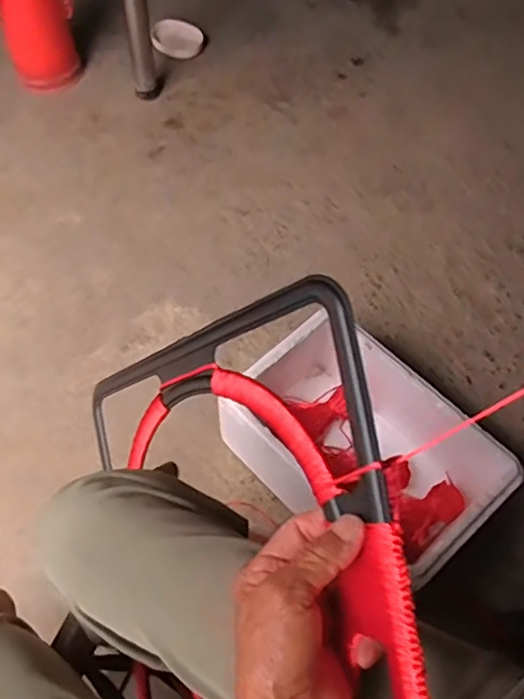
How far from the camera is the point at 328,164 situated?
1268mm

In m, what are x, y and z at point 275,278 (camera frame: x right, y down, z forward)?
(0.020, -0.119, 1.073)

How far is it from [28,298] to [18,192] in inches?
9.75

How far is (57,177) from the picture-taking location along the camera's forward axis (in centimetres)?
117.4

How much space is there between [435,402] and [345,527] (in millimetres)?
516

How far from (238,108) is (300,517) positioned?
3.709ft

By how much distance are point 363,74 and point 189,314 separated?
2.504ft

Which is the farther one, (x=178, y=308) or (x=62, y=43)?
(x=62, y=43)

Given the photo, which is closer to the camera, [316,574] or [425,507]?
[316,574]

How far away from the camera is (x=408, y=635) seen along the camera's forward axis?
0.31 m

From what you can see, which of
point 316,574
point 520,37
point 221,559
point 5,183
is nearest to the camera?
point 316,574

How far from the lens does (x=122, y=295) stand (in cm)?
106.6

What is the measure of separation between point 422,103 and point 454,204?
0.30 metres

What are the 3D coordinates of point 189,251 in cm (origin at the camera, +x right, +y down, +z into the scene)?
(-13.1, -17.1, 109.8)

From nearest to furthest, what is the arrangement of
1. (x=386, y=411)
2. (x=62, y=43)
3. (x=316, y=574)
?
(x=316, y=574) → (x=386, y=411) → (x=62, y=43)

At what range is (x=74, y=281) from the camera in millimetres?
1071

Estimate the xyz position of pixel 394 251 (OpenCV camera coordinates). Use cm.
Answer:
(23.2, -17.2, 113.9)

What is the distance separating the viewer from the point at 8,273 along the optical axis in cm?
106.6

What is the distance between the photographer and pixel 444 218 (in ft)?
3.89

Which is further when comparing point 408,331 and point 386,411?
point 408,331

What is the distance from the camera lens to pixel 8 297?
1.05m

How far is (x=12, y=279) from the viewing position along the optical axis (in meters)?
1.06

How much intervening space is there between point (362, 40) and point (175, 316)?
0.89 m
